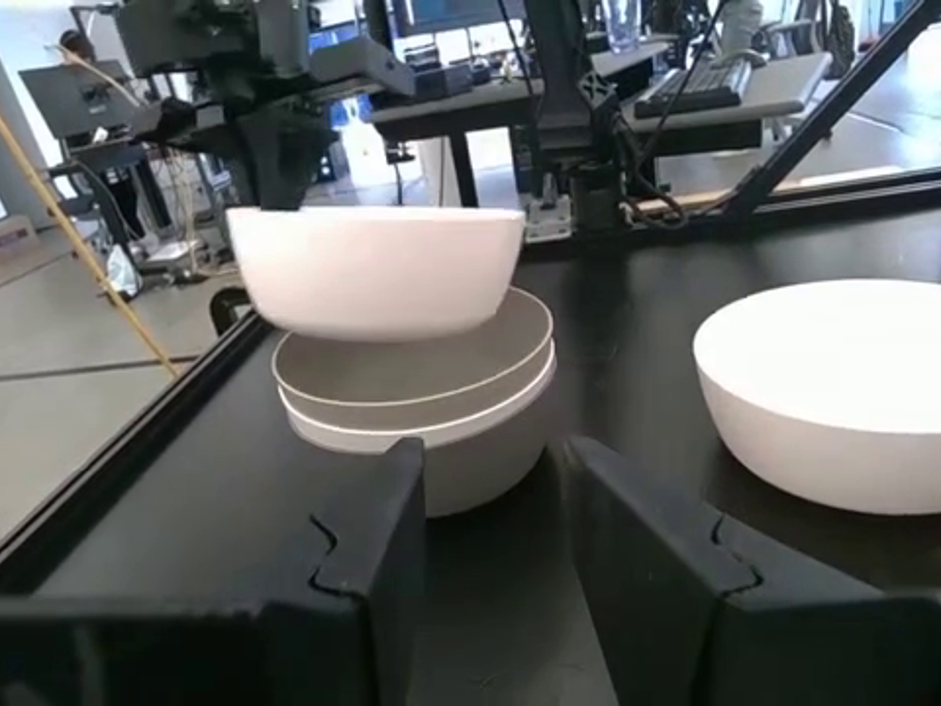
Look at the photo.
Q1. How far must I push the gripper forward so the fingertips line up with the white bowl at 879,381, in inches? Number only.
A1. 9.3

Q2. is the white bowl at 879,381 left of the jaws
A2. No

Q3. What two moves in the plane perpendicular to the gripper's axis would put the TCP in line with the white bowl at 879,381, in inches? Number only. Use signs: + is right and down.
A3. (9.4, 3.1)

